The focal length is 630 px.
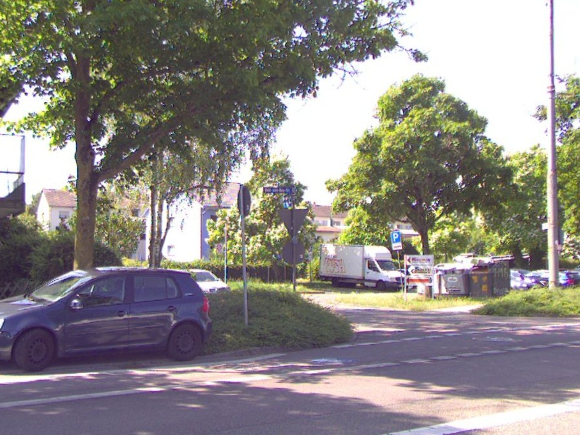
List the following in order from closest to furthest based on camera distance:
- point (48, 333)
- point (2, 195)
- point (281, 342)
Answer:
1. point (48, 333)
2. point (281, 342)
3. point (2, 195)

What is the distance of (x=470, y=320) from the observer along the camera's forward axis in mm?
17476

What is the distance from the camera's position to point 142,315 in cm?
981

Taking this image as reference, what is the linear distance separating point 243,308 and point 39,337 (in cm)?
442

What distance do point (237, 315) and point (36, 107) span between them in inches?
289

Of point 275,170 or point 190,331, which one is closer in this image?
point 190,331

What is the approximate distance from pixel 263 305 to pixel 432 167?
19.8 meters

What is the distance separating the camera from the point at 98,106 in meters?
13.1

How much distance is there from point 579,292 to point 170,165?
14.4 metres

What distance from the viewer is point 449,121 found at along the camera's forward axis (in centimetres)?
2726

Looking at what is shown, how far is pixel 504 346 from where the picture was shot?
38.8 feet

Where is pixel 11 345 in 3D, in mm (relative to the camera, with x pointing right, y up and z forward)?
(-4021, -1789, 8529)

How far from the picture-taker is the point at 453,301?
84.4ft

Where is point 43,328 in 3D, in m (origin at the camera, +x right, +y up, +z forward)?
(-3.69, -1.59, 8.94)

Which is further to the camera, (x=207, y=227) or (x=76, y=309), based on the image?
(x=207, y=227)

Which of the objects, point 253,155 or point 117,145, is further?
point 253,155

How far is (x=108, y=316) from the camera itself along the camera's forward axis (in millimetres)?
9375

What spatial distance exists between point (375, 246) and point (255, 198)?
9300 millimetres

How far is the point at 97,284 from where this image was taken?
428 inches

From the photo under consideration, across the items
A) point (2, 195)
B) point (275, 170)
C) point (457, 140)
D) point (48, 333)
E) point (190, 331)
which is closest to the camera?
point (48, 333)

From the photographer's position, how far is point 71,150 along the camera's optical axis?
12560mm

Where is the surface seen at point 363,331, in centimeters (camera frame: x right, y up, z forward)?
(161, -252, 1483)

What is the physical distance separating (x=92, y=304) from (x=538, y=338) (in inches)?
345
